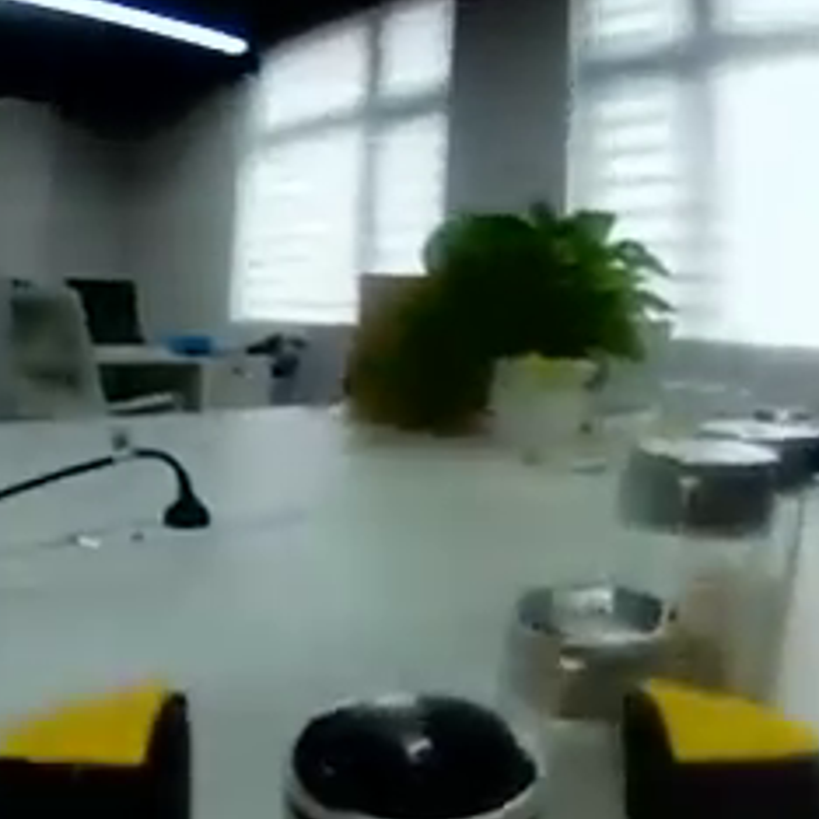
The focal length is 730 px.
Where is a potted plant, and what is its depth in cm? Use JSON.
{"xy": [544, 281], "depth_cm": 104.9}
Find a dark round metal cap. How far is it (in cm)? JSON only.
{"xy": [397, 771], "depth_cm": 10.4}
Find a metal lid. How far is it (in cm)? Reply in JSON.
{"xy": [698, 488], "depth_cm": 22.2}
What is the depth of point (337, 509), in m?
0.64
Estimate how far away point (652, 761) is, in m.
0.09
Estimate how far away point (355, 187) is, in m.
3.82
